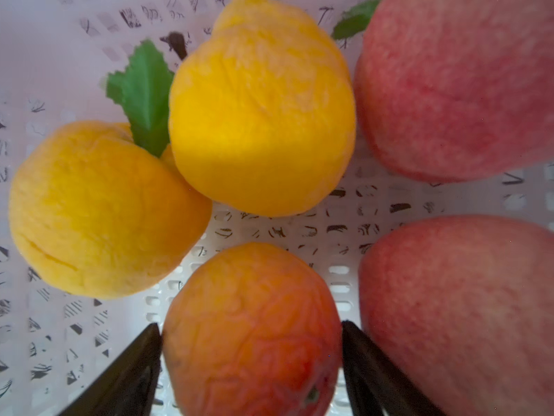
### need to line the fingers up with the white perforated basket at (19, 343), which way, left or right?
left

